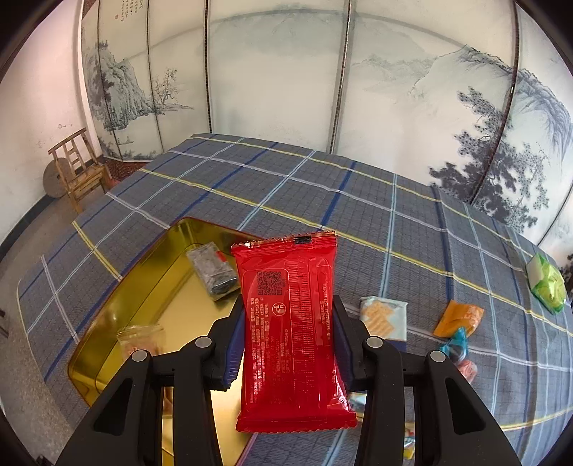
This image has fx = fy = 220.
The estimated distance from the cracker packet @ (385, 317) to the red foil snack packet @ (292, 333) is 6.1 inches.
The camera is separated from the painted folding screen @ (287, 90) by 22.5 inches.
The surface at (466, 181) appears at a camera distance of 19.5 inches.
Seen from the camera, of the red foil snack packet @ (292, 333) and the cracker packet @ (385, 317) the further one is the cracker packet.
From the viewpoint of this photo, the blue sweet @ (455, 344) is 6.7 inches away.
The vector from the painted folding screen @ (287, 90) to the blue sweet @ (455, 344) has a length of 29.1 inches.
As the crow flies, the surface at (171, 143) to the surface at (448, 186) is 50.2 inches.
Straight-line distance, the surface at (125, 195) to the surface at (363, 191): 19.3 inches.
